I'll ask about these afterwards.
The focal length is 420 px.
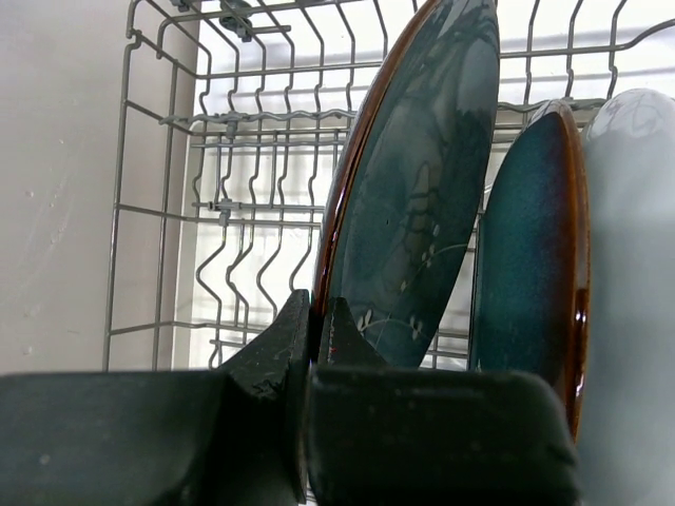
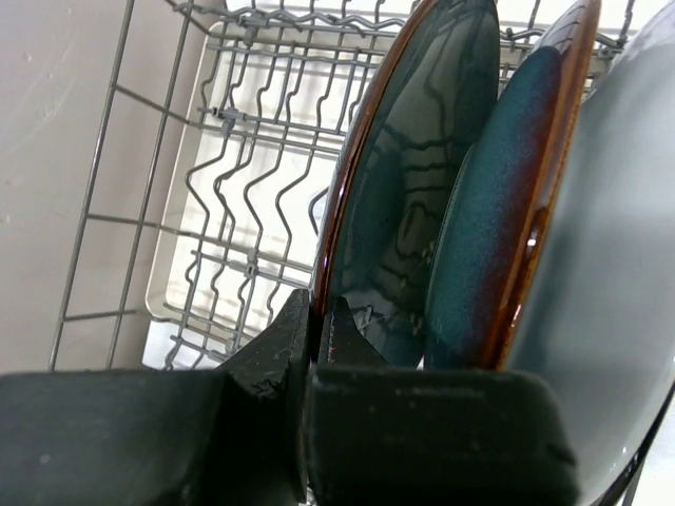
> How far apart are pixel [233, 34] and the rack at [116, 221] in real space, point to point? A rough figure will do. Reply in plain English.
About 0.20 m apart.
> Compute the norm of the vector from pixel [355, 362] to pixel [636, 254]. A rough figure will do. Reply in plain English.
approx 0.07 m
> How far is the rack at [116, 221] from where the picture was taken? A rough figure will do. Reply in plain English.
Roughly 0.35 m.
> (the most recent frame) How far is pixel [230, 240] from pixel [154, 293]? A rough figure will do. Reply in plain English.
Somewhere around 0.10 m.
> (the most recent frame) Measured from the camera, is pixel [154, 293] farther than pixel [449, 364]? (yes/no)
yes
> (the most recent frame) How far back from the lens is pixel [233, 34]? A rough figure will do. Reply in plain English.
0.38 m or so.
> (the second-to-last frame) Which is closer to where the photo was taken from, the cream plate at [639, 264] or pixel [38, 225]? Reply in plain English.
Going with the cream plate at [639, 264].
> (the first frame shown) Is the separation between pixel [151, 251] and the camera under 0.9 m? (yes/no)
yes
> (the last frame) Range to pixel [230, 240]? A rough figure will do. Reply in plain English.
Looks like 0.38 m.
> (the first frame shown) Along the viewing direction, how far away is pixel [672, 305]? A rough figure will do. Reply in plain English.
The camera is 0.12 m from pixel [672, 305].
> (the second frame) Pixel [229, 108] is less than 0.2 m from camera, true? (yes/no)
no
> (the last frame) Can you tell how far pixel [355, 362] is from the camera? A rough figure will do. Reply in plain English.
About 0.08 m from the camera.
